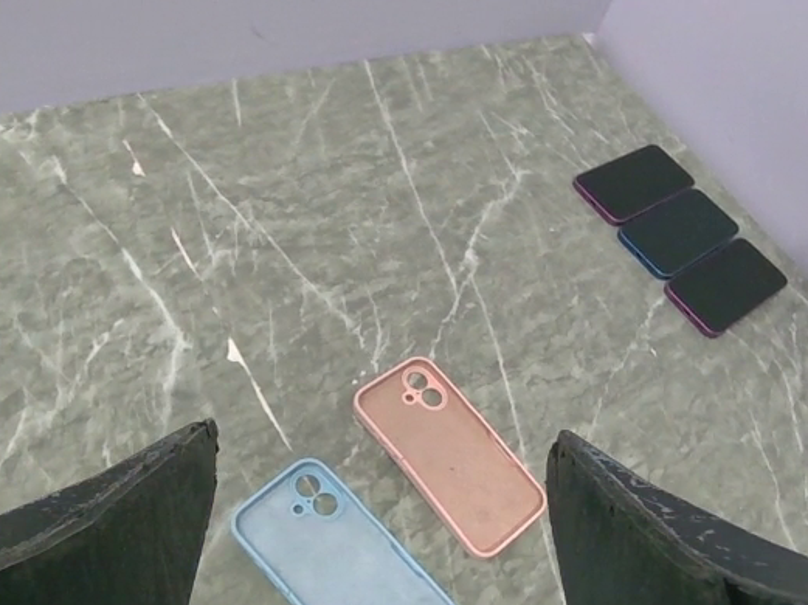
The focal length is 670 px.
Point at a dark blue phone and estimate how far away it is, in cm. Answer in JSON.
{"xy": [683, 227], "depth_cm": 70.1}
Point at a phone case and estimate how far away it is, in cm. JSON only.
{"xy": [445, 447], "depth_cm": 49.8}
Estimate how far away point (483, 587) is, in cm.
45.2
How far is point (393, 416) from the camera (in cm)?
50.1
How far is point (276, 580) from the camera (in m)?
0.408
